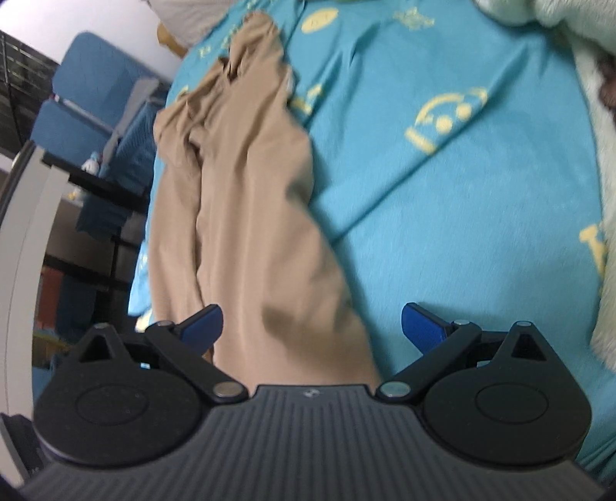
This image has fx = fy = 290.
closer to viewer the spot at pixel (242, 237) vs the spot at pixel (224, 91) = spot at pixel (242, 237)
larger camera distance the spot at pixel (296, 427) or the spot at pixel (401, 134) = spot at pixel (401, 134)
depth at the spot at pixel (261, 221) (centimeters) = 19.9
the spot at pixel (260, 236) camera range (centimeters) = 19.5
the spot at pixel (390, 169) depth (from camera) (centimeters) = 18.9
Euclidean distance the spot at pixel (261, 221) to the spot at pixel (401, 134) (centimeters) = 12.3
